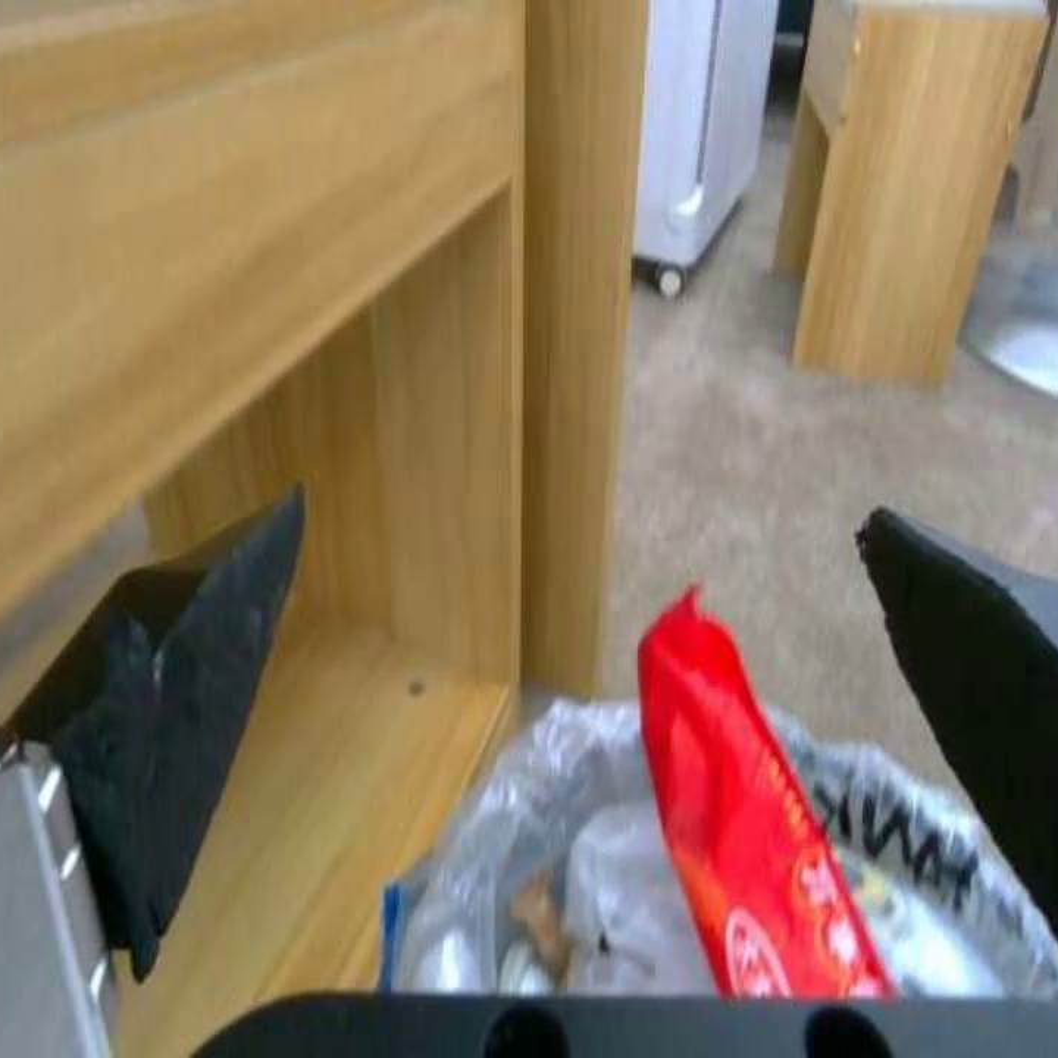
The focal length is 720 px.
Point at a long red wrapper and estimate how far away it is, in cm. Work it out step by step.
Pixel: (745, 823)
Edges: (667, 847), (801, 786)
Size in pixels = √((801 - 667)² + (847 - 786)²) = 147 px
True size ≈ 5.8 cm
Depth = focal length · true size / size in pixels = 720 · 5.8 / 147 = 28.4 cm
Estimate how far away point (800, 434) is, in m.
1.070
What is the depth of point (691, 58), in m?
1.169
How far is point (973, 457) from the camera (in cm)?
101.9
